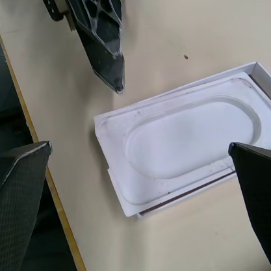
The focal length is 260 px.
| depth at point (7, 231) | 63 millimeters. |
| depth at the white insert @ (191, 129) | 254 millimeters. |
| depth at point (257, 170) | 85 millimeters. |
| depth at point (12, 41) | 322 millimeters. |
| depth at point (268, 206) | 78 millimeters. |
